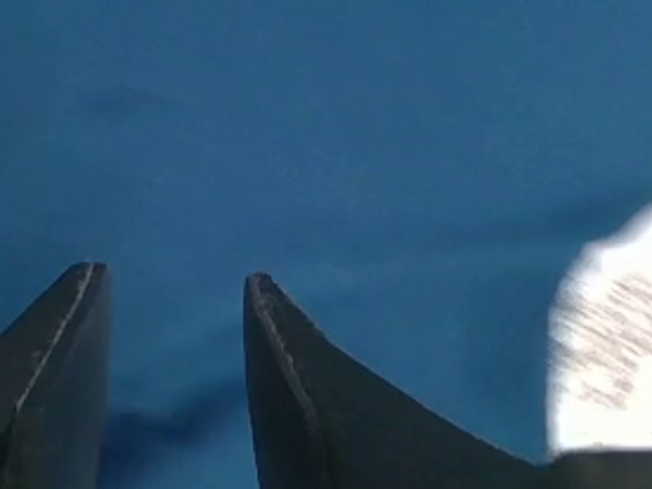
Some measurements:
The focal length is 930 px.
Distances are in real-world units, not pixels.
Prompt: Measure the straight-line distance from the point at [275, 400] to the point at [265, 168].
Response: approx. 13.5 cm

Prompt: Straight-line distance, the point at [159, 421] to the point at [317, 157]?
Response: approx. 8.0 cm

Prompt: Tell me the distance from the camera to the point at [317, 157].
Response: approx. 23.5 cm

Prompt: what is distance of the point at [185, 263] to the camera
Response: approx. 22.9 cm

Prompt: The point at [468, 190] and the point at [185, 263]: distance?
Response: approx. 8.2 cm

